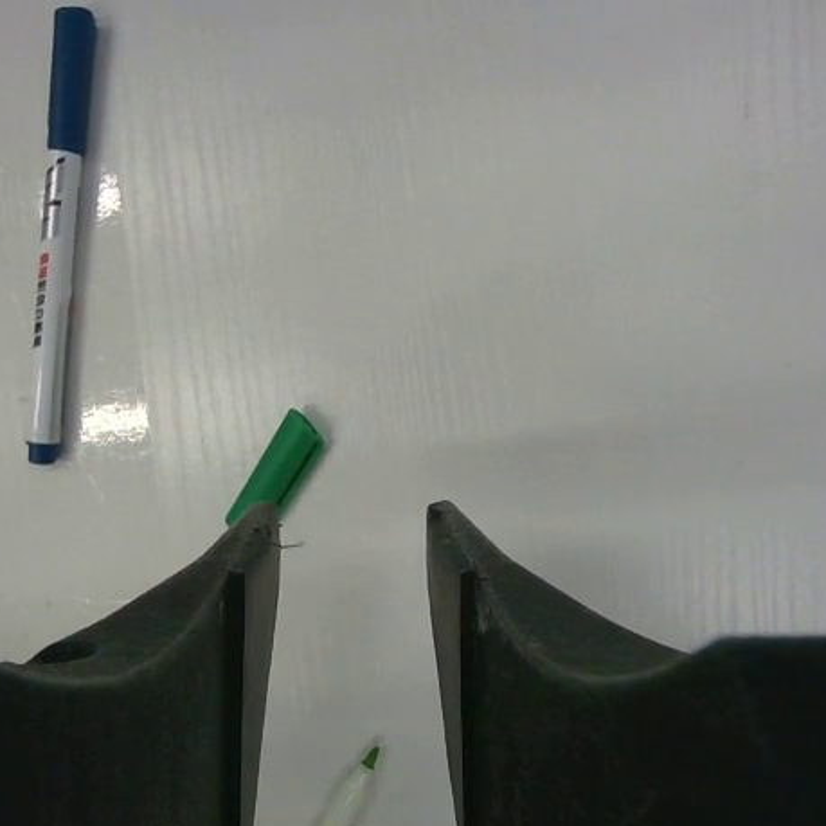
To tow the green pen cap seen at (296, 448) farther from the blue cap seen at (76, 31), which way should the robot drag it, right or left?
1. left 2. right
2
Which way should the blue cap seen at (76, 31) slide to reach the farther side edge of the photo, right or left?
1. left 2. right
2
